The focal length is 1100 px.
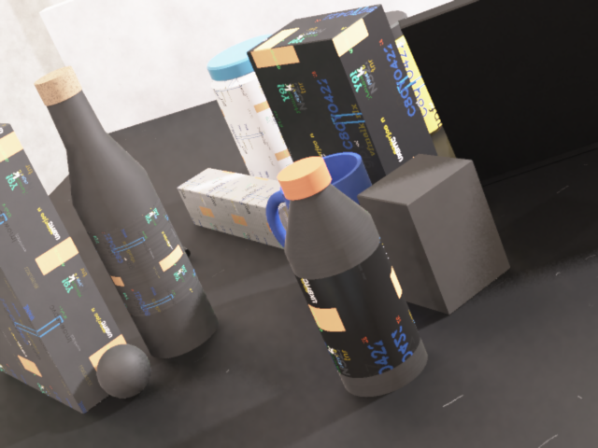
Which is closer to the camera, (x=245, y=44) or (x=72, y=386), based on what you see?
(x=72, y=386)

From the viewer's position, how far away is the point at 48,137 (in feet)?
12.315

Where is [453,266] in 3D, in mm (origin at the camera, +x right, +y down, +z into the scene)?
(104, 29, 745)

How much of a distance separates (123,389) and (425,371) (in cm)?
23.4

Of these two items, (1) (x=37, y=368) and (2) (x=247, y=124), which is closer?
(1) (x=37, y=368)

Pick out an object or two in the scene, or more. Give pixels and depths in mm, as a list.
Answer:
- bottle (128, 225): 811 mm
- ball (123, 371): 800 mm

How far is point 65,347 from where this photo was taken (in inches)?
32.00

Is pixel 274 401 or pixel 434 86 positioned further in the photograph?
pixel 434 86

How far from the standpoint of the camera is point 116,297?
1.006 metres

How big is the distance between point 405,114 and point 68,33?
2.386 ft

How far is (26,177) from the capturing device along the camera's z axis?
78.3 cm

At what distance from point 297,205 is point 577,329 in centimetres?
18.8

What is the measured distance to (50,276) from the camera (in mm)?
801

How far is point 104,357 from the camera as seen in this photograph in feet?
2.654

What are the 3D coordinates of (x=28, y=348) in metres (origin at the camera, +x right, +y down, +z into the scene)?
(-0.207, 0.095, 0.843)

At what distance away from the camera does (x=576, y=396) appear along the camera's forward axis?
0.618 m

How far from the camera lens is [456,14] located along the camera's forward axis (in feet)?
2.429

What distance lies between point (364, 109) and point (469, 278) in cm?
18.7
